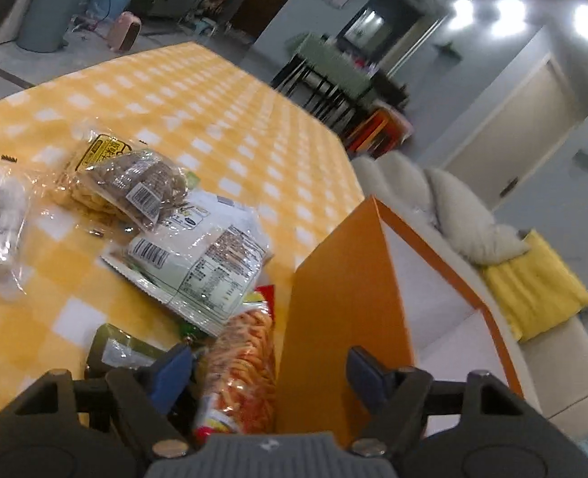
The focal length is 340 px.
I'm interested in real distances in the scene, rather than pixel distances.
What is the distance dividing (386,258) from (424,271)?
0.16 meters

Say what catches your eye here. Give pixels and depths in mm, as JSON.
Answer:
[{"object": "smooth orange card box", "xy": [343, 292], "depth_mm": 230}]

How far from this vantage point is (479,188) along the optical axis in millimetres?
2738

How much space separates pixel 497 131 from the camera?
2374 mm

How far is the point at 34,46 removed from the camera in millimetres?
1005

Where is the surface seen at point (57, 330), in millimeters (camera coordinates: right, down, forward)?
(-130, 48, 147)

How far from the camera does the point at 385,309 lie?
0.18 meters

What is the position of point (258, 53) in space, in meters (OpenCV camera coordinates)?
(-0.488, -2.803, 4.527)

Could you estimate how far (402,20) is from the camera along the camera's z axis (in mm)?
4152

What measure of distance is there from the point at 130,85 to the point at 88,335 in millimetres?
394

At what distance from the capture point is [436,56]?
3.19m

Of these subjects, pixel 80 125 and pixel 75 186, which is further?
pixel 80 125

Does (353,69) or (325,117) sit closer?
(353,69)

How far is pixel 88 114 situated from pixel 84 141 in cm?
10.5

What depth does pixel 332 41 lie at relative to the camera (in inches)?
118.89

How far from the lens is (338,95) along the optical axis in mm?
3471

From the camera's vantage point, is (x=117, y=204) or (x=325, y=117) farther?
(x=325, y=117)

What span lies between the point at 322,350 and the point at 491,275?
3.747ft
